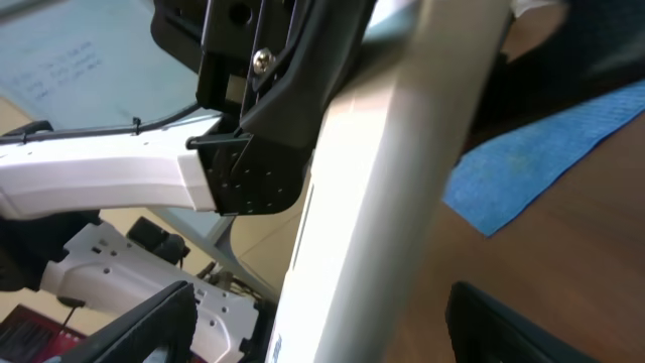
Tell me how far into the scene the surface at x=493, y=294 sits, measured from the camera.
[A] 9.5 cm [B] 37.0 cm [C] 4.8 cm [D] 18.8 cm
[B] 37.0 cm
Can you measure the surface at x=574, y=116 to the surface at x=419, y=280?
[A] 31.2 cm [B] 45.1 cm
[A] 31.2 cm
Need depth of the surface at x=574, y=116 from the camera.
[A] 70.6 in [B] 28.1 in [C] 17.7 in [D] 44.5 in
[C] 17.7 in
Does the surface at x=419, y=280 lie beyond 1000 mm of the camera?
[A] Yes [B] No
[B] No
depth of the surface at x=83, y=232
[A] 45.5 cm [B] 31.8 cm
[B] 31.8 cm
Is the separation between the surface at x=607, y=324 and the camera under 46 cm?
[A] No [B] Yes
[B] Yes
